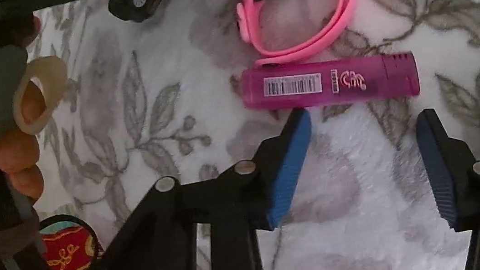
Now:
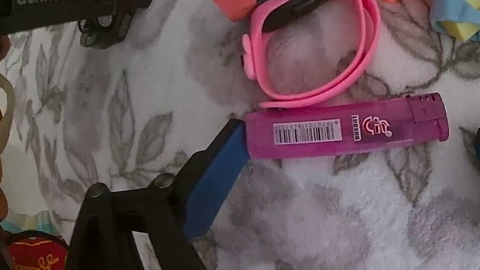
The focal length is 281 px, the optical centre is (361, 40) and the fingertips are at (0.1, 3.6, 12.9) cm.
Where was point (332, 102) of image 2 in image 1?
[316, 57]
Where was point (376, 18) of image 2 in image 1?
out of view
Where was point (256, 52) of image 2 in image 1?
[249, 18]
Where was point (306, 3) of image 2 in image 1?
out of view
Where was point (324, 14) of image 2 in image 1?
out of view
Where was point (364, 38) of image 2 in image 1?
out of view
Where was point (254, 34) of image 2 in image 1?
[247, 3]
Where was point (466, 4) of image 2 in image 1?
out of view
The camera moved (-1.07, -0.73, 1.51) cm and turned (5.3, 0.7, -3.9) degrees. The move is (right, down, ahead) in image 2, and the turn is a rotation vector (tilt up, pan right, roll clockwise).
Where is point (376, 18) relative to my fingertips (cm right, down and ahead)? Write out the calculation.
Same point in image 1: out of view, so can't triangulate
Estimated depth: about 11.4 cm
Right of the camera = (x - centre x) * depth / focal length = (376 - 361) * 11.4 / 281 = 0.6 cm
Down from the camera = (y - centre y) * depth / focal length = (18 - 40) * 11.4 / 281 = -0.9 cm
Offset = (right, down, depth) - fingertips = (0.6, -0.9, 11.4) - (0.1, 3.6, 12.9) = (0.5, -4.5, -1.5) cm
Is that point where the fingertips would close? no
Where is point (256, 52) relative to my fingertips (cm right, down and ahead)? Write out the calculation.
Same point in image 1: (249, 18)
Lens distortion: too large to triangulate
Estimated depth: about 11.0 cm
Right of the camera: about -4.3 cm
Down from the camera: about 0.5 cm
Offset = (right, down, depth) - fingertips = (-4.3, 0.5, 11.0) - (0.1, 3.6, 12.9) = (-4.4, -3.1, -1.9) cm
Is that point where the fingertips would close? no
